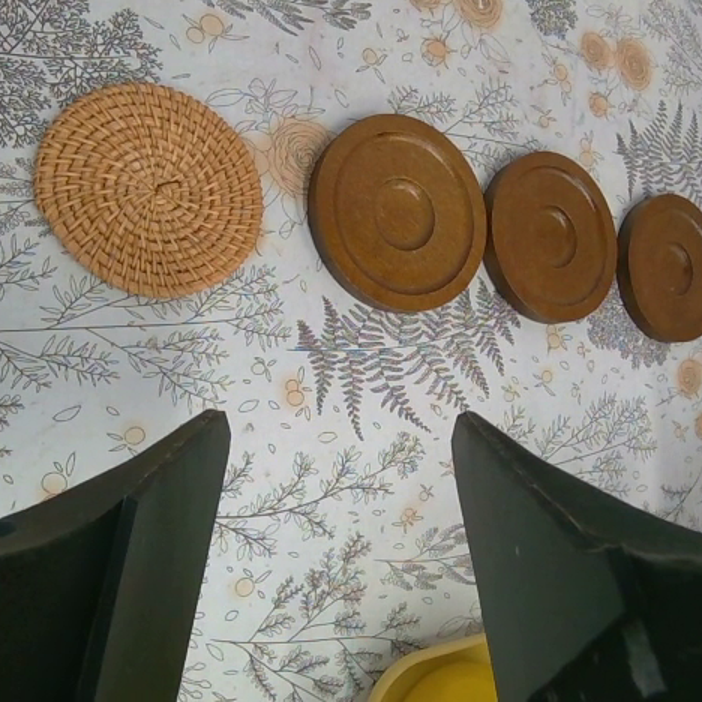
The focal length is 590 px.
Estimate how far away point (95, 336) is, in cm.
25.3
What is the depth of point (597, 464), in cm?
38.7
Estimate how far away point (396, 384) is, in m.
0.321
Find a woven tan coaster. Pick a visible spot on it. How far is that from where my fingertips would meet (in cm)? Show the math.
Where the fingertips would meet: pixel (338, 423), depth ≈ 14.9 cm
Woven tan coaster: pixel (149, 188), depth ≈ 26.2 cm
Forward = object depth - fingertip depth = 26.2 - 14.9 = 11.3 cm
Right of the fingertips ≈ -8.8 cm
Down from the fingertips ≈ -9.2 cm
Total distance = sqrt(forward^2 + right^2 + down^2) = sqrt(11.3^2 + (-8.8)^2 + (-9.2)^2) = 17.0 cm
